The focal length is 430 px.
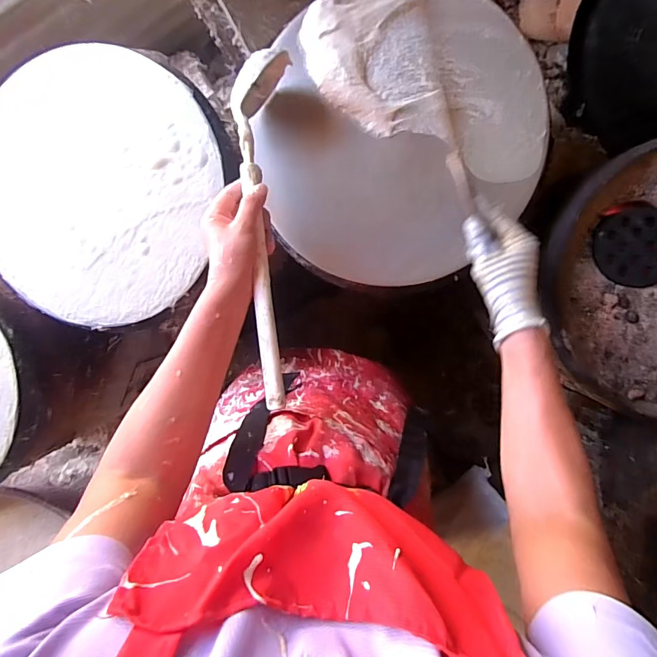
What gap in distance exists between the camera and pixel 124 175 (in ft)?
1.92

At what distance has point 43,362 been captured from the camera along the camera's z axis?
2.282ft

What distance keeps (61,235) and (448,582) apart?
2.077ft

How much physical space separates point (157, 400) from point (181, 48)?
3.743 feet

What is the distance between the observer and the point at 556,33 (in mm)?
779

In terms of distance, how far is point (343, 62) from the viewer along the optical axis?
0.51 meters

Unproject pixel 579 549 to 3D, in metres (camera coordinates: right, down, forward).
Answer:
(0.206, 0.182, 0.354)

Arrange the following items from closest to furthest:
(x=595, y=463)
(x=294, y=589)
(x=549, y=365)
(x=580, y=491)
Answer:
(x=294, y=589)
(x=580, y=491)
(x=549, y=365)
(x=595, y=463)

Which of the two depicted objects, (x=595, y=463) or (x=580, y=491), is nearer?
(x=580, y=491)

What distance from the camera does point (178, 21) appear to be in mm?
1104

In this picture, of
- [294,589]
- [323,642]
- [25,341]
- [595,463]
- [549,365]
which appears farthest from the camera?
[595,463]

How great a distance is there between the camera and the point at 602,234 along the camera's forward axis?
1.819 ft

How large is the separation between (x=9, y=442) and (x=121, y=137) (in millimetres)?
495

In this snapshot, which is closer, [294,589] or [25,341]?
[294,589]

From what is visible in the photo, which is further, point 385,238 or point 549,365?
point 385,238

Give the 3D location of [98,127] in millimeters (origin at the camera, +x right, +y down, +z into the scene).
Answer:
(-317, -277, 592)

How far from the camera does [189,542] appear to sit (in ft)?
0.97

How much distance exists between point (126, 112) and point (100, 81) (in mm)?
54

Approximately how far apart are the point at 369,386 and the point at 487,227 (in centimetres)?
32.3

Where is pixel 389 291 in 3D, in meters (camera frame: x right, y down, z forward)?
(0.080, -0.049, 0.569)

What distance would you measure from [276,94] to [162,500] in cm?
48.2

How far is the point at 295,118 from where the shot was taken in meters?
0.55

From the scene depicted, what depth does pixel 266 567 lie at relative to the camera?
263 millimetres
